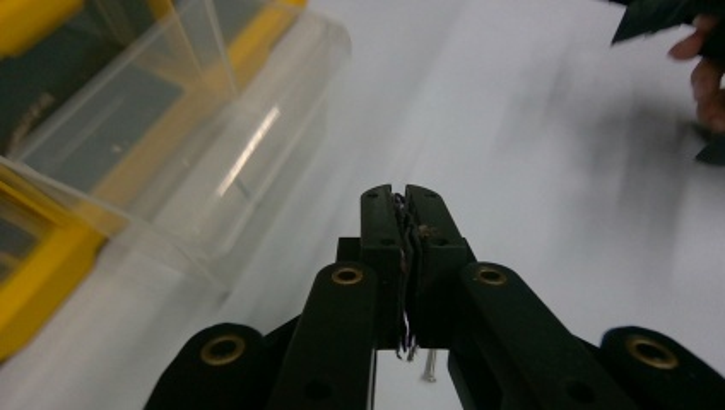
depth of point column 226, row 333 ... 62 mm
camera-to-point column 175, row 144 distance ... 216 mm
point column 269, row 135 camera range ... 139 mm
